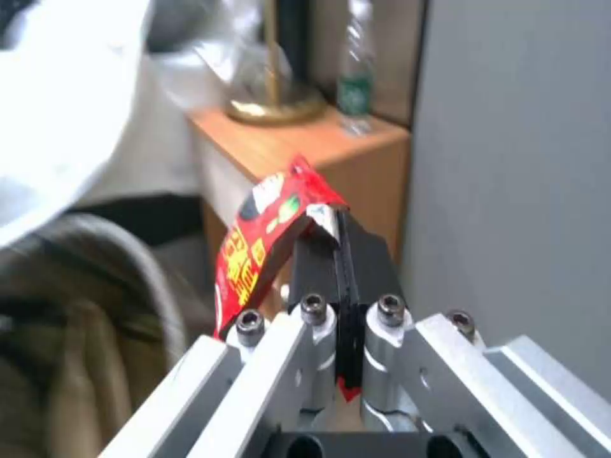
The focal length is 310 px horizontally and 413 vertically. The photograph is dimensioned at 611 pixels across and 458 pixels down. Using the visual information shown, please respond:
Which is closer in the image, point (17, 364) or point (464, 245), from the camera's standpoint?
point (17, 364)

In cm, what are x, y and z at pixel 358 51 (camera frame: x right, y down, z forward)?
(9.0, -22.5, 52.9)

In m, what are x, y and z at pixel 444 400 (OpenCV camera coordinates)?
(0.032, 0.030, 0.072)

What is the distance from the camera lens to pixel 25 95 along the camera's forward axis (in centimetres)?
53.5

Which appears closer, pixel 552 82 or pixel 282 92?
pixel 552 82

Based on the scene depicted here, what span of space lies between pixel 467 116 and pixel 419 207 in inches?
6.63

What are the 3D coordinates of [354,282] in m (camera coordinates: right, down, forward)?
(0.016, 0.014, 0.103)

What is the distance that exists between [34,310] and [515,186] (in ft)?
1.939

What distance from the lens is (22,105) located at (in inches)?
20.91

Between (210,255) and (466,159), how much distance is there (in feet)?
2.171

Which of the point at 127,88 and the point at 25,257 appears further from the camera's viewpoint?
the point at 127,88

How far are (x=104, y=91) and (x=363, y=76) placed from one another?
1.526 feet

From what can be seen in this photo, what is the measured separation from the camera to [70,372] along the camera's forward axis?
288 millimetres

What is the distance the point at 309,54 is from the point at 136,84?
0.436 meters

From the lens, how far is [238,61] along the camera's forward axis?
0.738m

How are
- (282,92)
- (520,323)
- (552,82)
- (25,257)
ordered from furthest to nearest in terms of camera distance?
(282,92) → (520,323) → (552,82) → (25,257)

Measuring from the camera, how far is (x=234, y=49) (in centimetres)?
72.6

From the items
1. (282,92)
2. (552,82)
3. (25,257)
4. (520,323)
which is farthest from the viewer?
(282,92)

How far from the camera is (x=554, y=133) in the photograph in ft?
1.324

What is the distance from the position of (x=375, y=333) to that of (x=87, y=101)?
66.6cm

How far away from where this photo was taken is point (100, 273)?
0.279 metres

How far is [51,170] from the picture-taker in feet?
1.803

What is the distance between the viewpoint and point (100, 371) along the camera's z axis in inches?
11.38
